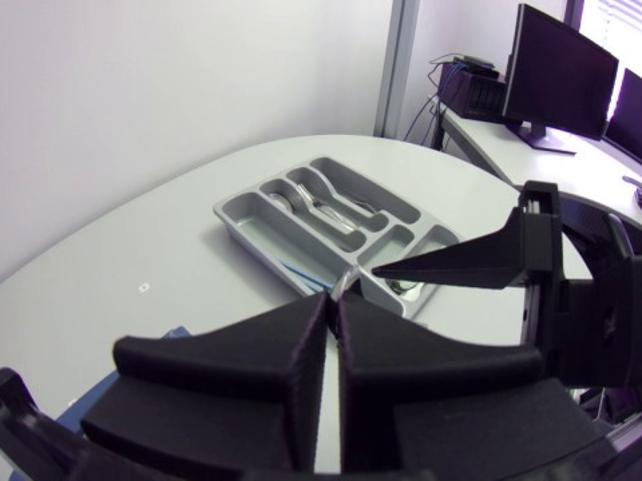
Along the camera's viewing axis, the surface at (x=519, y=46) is 71 centimeters out.
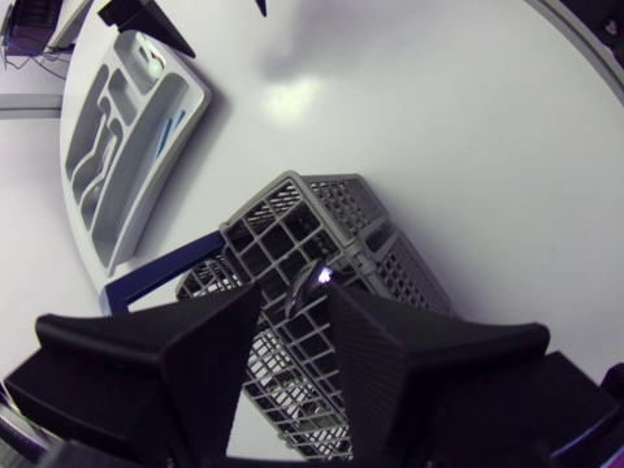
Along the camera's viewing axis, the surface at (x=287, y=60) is 26 centimeters out.
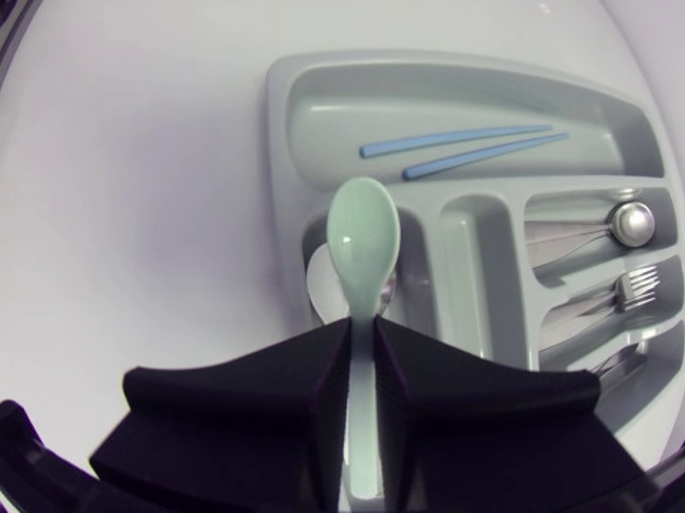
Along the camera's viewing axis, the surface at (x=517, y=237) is 15 centimeters out.
